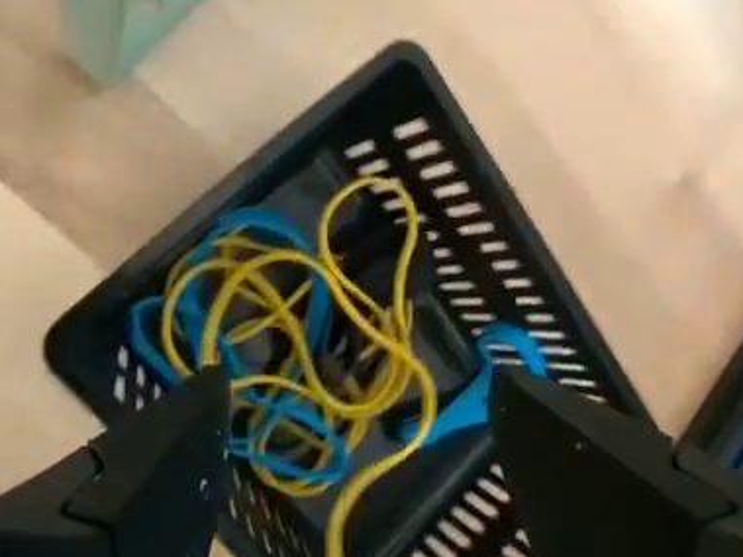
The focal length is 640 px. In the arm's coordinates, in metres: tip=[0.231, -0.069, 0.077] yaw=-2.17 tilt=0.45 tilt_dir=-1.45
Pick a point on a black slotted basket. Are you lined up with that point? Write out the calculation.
Black slotted basket: pixel (332, 308)
Going straight down, the gripper lands at: (246, 327)
Error right in the picture ≈ 0.026 m
Error up in the picture ≈ 0.004 m
Picture right, in the arm's axes = (cos(yaw), sin(yaw)) = (cos(-2.17), sin(-2.17)) = (-0.564, -0.826)
Picture up, in the arm's axes = (-sin(yaw), cos(yaw)) = (0.826, -0.564)
Move = error right × picture right + error up × picture up = 0.026 × (-0.564, -0.826) + 0.004 × (0.826, -0.564) = (-0.011, -0.024) m
New position = tip + move = (0.231, -0.069) + (-0.011, -0.024) = (0.220, -0.093) m
Length of the move = √((-0.011)² + (-0.024)²) = 0.026 m
Lined up (within 0.02 m)? 0.026 ≥ 0.02, so no
